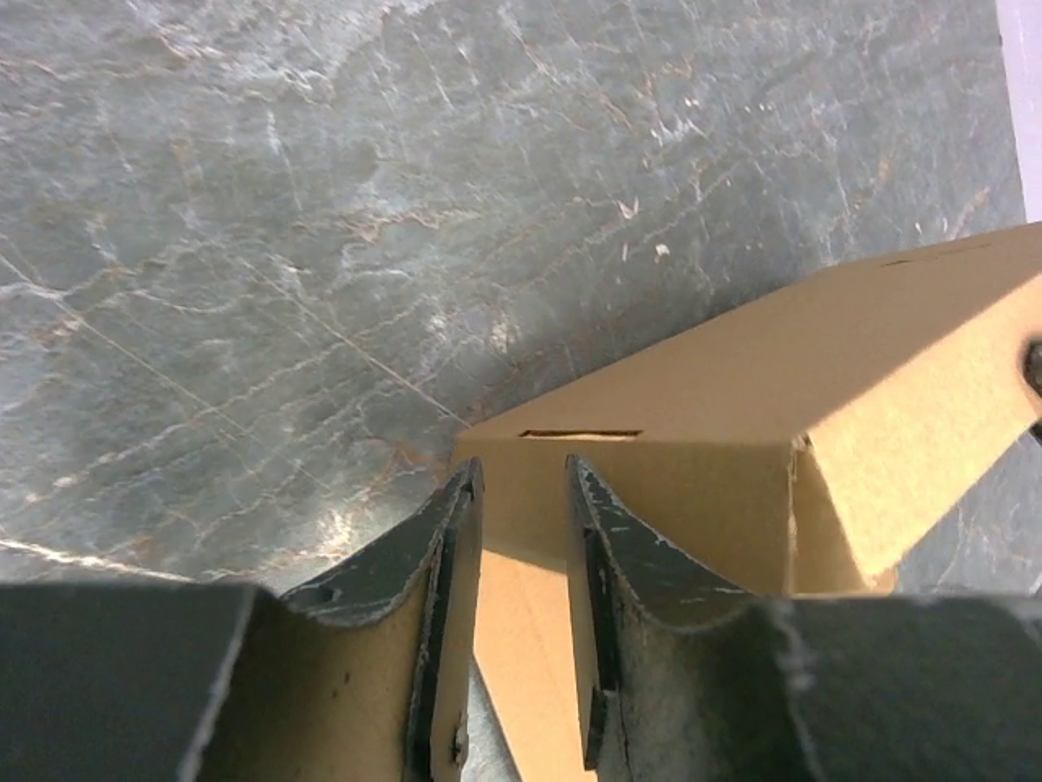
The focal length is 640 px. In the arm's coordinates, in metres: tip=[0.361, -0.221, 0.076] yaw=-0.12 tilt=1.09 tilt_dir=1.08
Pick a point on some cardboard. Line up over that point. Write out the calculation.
Cardboard: pixel (793, 439)
Spot straight below the gripper: (402, 472)
Gap right in the picture: about 0.013 m
Gap up in the picture: about 0.007 m
Picture right, in the arm's axes = (cos(yaw), sin(yaw)) = (cos(-0.12), sin(-0.12)) = (0.993, -0.120)
Picture up, in the arm's axes = (-sin(yaw), cos(yaw)) = (0.120, 0.993)
Move = gap right * picture right + gap up * picture up = 0.013 * (0.993, -0.120) + 0.007 * (0.120, 0.993) = (0.014, 0.005) m
Goal = tip + move = (0.361, -0.221) + (0.014, 0.005) = (0.375, -0.216) m
Distance to move = sqrt(0.014^2 + 0.005^2) = 0.015 m
Already lined up (within 0.02 m)? 0.015 < 0.02, so yes
